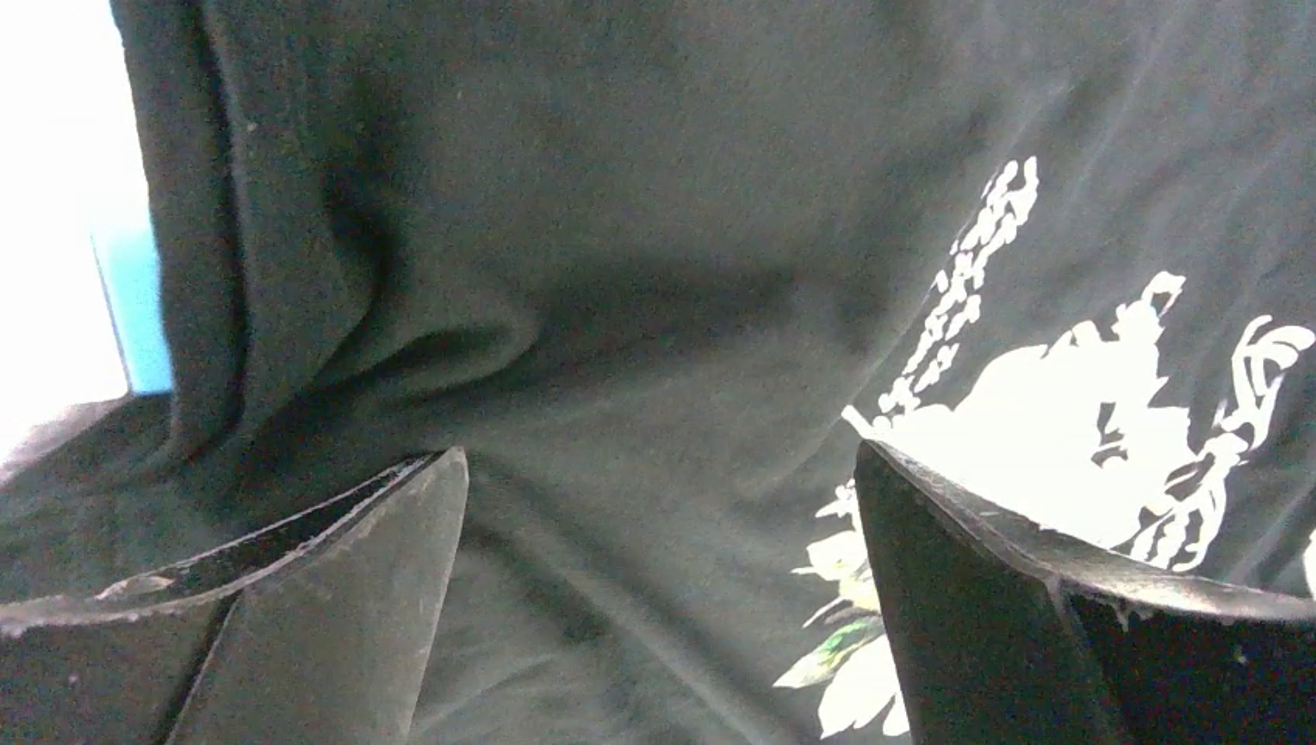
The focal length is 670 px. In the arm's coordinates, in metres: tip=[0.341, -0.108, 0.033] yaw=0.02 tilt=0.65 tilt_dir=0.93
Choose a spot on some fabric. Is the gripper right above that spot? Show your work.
Fabric: at (621, 311)
Where the gripper would land: (626, 423)
Offset right in the image ≈ 0.000 m
Offset up in the image ≈ 0.029 m
Image right, in the arm's axes = (cos(yaw), sin(yaw)) = (cos(0.02), sin(0.02)) = (1.000, 0.020)
Image up, in the arm's axes = (-sin(yaw), cos(yaw)) = (-0.020, 1.000)
Move = offset right × image right + offset up × image up = 0.000 × (1.000, 0.020) + 0.029 × (-0.020, 1.000) = (-0.001, 0.029) m
Target = tip + move = (0.341, -0.108) + (-0.001, 0.029) = (0.340, -0.079) m
Distance to move = √((-0.001)² + 0.029²) = 0.029 m
Lined up (within 0.02 m)? 0.029 ≥ 0.02, so no
